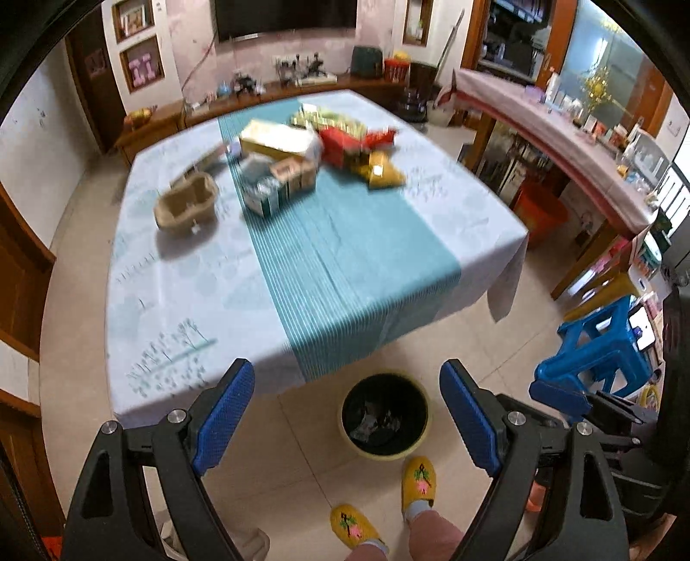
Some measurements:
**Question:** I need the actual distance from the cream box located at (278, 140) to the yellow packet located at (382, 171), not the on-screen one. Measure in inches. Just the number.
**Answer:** 6.6

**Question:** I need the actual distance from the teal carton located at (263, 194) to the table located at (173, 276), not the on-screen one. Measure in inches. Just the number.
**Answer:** 6.3

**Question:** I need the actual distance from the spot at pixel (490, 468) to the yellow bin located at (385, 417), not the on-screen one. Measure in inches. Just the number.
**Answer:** 31.2

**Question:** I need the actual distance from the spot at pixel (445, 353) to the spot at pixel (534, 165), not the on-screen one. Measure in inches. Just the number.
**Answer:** 46.5

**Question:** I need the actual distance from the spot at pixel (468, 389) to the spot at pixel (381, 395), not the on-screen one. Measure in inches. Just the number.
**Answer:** 30.0

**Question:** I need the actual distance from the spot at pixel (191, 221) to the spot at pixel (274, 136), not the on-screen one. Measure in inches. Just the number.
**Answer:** 7.2

